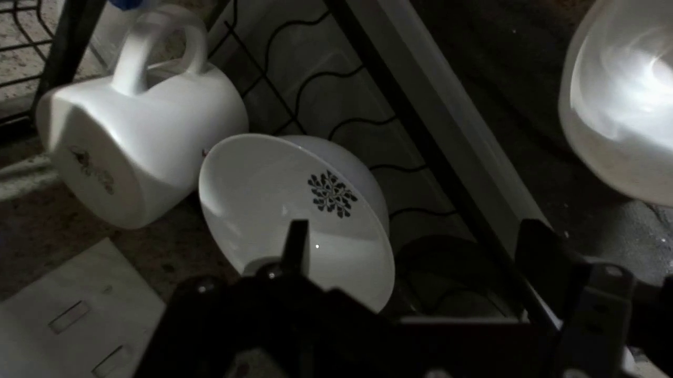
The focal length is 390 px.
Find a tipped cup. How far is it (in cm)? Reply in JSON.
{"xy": [173, 126], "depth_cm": 23.6}
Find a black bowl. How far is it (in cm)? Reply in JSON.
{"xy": [439, 254], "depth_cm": 27.7}
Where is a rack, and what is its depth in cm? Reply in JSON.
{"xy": [389, 89], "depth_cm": 21.0}
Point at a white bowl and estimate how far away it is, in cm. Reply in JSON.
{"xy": [273, 199], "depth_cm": 29.4}
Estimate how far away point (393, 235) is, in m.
0.291
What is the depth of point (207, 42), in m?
0.258
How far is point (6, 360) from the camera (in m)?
0.262
